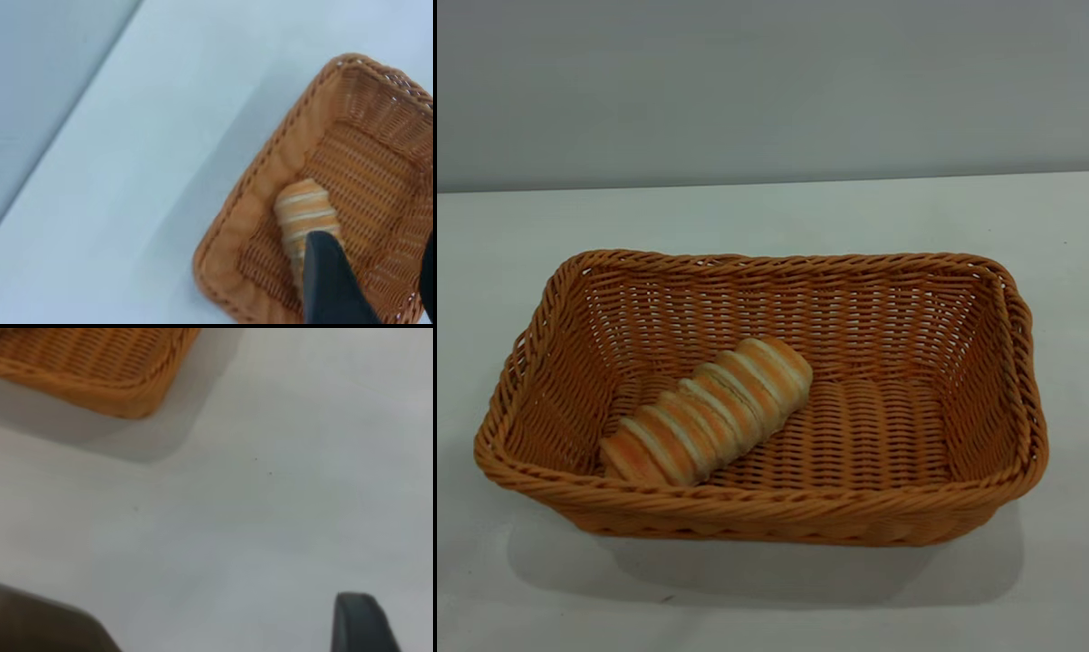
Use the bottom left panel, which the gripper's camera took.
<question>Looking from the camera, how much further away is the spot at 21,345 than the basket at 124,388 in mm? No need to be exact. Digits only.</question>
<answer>102</answer>
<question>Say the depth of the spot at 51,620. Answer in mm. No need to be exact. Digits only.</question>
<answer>1253</answer>
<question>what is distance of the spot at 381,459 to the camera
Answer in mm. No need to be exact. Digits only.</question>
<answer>473</answer>
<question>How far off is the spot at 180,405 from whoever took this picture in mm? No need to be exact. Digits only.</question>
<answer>493</answer>
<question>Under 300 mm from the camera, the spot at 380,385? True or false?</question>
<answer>false</answer>
